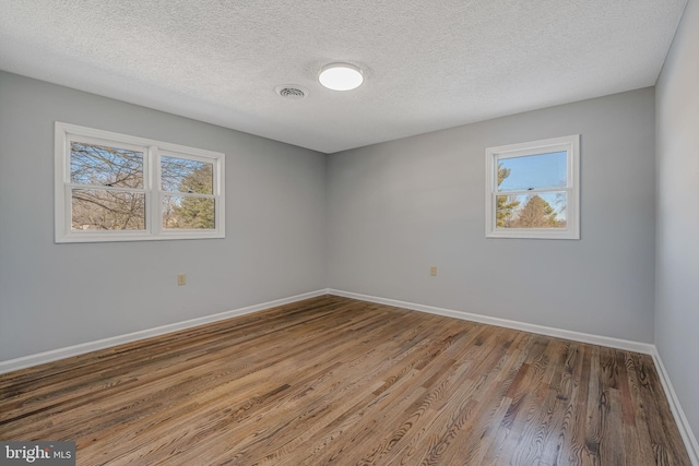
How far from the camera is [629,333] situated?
2.89 metres

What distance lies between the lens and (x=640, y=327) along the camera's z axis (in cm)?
285

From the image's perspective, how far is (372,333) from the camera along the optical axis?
3422mm

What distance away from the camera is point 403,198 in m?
4.44

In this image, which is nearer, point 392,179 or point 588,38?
point 588,38

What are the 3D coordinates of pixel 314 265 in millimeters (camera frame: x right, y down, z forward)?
(-586, 541, 5152)

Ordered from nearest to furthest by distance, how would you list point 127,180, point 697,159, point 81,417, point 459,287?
point 697,159 < point 81,417 < point 127,180 < point 459,287

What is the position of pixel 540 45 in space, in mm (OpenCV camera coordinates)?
(1309, -1290, 2145)

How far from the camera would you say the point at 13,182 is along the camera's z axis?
99.5 inches

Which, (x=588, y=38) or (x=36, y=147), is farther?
(x=36, y=147)

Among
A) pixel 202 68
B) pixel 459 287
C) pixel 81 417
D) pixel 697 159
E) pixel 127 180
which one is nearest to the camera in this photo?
pixel 697 159

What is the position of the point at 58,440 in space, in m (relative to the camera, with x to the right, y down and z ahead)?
(-1.58, 1.13, 1.70)

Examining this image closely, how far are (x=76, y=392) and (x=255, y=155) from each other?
307 cm

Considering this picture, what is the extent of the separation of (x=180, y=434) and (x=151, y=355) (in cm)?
137

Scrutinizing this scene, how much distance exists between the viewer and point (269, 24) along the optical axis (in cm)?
194

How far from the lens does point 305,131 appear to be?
407 centimetres

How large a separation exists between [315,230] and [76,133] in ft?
10.3

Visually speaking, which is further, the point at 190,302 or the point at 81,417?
the point at 190,302

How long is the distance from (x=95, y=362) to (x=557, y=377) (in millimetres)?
3776

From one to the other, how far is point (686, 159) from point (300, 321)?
361 cm

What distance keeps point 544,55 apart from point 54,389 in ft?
14.0

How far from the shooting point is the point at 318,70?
249 centimetres

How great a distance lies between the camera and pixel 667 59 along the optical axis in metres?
2.25
